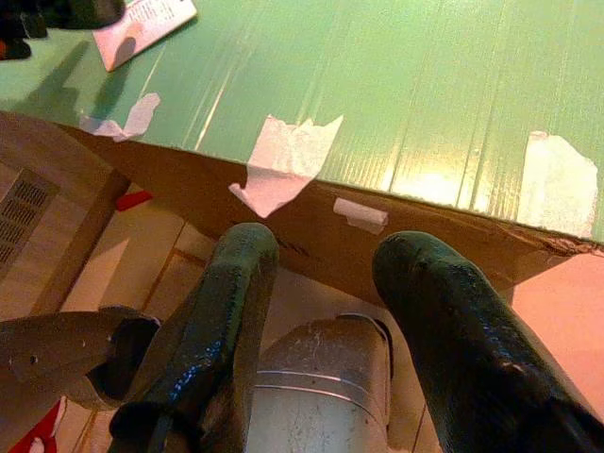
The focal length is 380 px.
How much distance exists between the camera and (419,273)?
7.8 cm

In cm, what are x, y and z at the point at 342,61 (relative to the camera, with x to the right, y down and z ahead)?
(2.6, -10.0, 23.8)

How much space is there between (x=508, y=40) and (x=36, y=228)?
29.27 inches

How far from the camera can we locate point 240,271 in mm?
71

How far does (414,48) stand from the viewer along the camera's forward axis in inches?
9.08

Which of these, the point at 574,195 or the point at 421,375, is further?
the point at 574,195

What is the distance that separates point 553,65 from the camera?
209 millimetres

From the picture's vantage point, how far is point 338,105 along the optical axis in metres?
0.227

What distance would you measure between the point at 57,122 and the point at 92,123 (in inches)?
1.16

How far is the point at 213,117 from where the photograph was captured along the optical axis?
0.794 feet

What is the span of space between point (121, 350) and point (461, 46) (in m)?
0.359

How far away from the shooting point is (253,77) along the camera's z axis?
0.811 feet

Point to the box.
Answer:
[311, 227]

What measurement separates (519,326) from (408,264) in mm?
27

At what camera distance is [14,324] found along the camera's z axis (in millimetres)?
280

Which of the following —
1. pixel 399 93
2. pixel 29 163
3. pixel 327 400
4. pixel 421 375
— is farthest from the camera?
pixel 29 163

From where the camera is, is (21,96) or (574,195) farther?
(21,96)

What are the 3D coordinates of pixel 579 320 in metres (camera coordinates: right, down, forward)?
(0.431, 0.152, 0.589)
